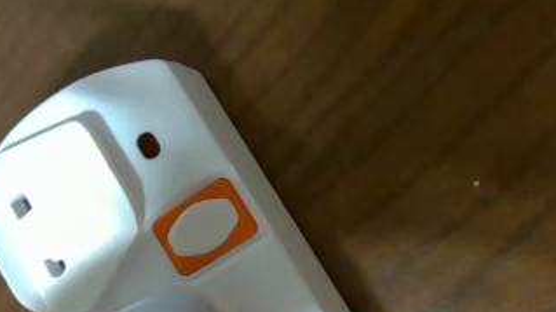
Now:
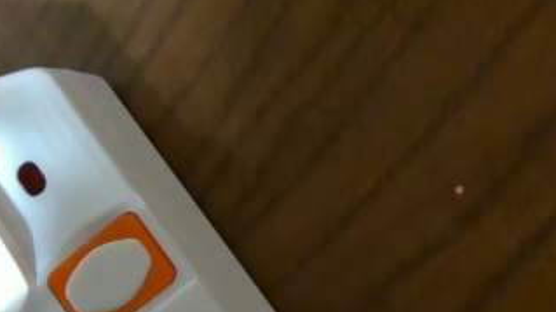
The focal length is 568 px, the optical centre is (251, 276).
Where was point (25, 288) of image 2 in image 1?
[134, 230]
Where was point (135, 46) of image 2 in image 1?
[228, 50]
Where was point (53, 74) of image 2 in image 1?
[169, 65]
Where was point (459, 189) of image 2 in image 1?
[476, 182]
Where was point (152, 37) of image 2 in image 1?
[243, 45]
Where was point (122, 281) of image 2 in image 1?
[214, 231]
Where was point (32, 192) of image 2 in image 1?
[148, 156]
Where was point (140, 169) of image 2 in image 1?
[231, 147]
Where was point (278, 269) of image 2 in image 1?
[328, 235]
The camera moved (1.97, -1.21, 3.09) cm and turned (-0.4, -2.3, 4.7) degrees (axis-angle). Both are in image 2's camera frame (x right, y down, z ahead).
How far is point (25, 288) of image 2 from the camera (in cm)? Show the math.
Match in image 1: (134, 230)
Lens distortion: small
Without the rotation = (134, 230) rotated by (0.4, 2.3, -4.7) degrees = (154, 235)
Parallax in x = 154 − 25 = 129 px
Pixels from centre = 154 − 251 = -97 px
Depth = (focal length × move right − pixels from centre × move ahead) ÷ parallax = (568 × 1.97 − (-97) × 3.09) ÷ 129 = (1118.96 − (-299.73)) ÷ 129 = 1418.69 ÷ 129 = 11.0 cm
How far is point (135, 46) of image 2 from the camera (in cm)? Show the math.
Match in image 1: (228, 50)
Lens distortion: small
Without the rotation = (228, 50) rotated by (0.4, 2.3, -4.7) degrees = (232, 47)
Parallax in x = 232 − 135 = 97 px
Pixels from centre = 232 − 251 = -19 px
Depth = (focal length × move right − pixels from centre × move ahead) ÷ parallax = (568 × 1.97 − (-19) × 3.09) ÷ 97 = (1118.96 − (-58.71)) ÷ 97 = 1177.67 ÷ 97 = 12.1 cm
